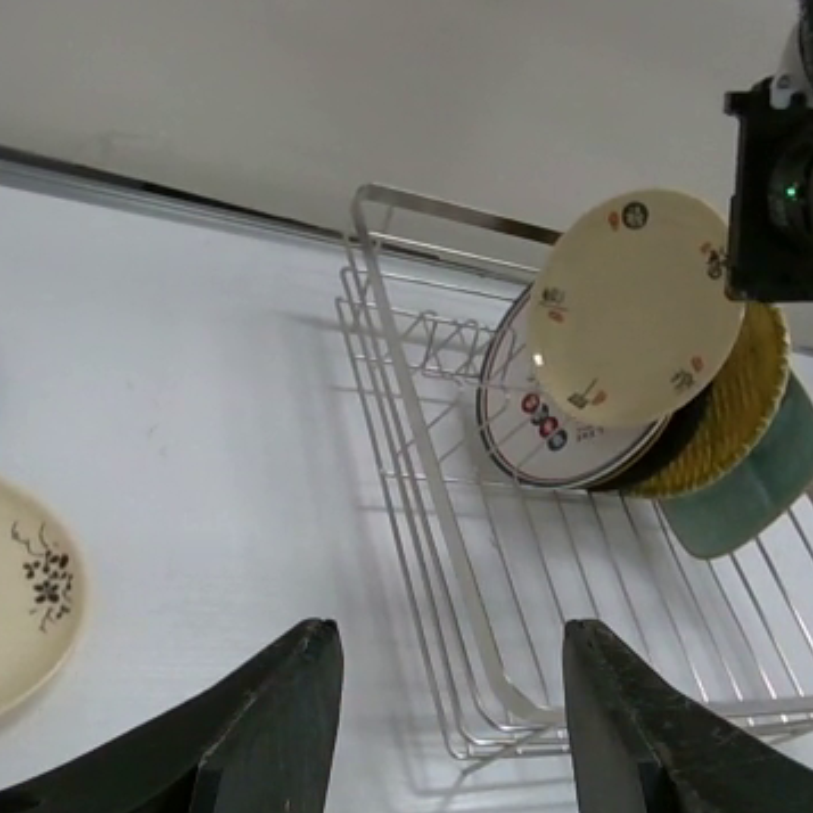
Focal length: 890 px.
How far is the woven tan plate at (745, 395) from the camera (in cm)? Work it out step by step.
True size ≈ 13.4 cm
Edges: (675, 495), (784, 324)
Size in pixels = √((784 − 675)² + (495 − 324)²) = 203 px
Depth = focal length × true size / size in pixels = 890 × 13.4 / 203 = 58.7 cm
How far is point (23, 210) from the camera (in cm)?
60.7
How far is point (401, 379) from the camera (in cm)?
52.8
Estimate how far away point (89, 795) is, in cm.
7.6
